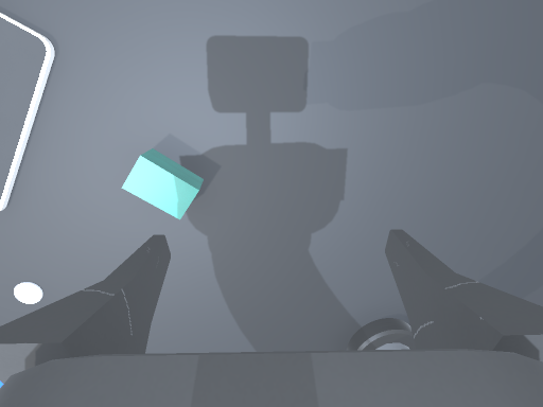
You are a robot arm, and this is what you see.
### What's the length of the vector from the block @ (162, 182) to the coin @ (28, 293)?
19.1 centimetres

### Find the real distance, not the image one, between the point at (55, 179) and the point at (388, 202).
31.0 centimetres

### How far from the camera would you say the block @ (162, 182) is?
22.5 centimetres

